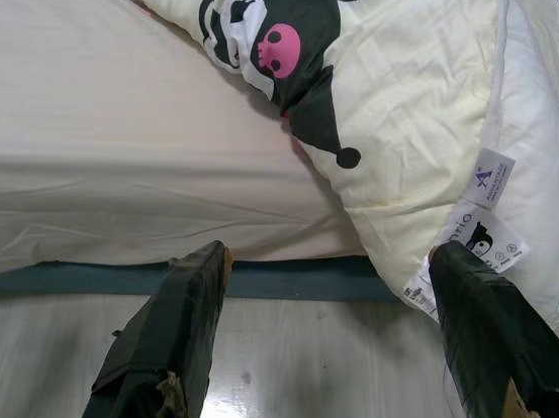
| dist the blanket located at column 430, row 83 to the white tag located at column 486, row 179 | 8.0 cm |
| camera range to the blanket located at column 430, row 83 | 27.5 cm |
| the surface at column 143, row 56 camera range | 40.0 cm |
